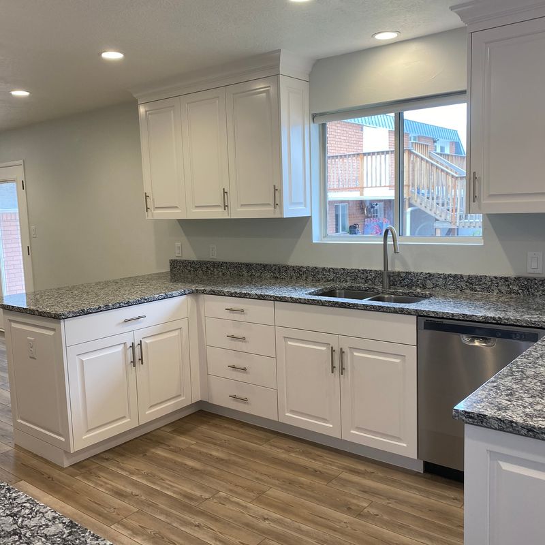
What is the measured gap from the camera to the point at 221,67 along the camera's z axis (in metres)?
3.50

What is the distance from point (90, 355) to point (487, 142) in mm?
2320

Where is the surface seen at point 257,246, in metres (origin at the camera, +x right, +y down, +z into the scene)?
(-0.11, -0.19, 3.97)

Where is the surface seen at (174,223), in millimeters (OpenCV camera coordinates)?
(-809, -403, 4500)

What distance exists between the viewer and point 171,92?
3855mm

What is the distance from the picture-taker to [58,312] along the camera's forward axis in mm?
2811

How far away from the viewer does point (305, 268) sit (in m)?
3.71

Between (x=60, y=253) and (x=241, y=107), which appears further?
(x=60, y=253)

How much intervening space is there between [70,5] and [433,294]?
2312 millimetres

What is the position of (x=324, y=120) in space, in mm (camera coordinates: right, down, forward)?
(344, -1004, 3584)

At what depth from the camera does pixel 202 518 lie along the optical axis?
2451mm

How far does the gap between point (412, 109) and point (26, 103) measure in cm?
312

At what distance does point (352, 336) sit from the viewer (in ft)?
9.43

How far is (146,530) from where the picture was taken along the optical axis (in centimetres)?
237

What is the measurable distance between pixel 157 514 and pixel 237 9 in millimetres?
2379

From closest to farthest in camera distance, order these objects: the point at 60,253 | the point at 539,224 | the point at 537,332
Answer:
the point at 537,332 < the point at 539,224 < the point at 60,253

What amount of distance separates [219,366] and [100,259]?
214 centimetres

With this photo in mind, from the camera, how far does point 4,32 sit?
8.96 ft

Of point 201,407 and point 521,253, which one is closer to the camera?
point 521,253

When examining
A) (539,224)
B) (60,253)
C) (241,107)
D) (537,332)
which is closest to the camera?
(537,332)

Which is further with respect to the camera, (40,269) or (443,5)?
(40,269)

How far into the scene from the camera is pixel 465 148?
117 inches

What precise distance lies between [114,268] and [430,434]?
331cm
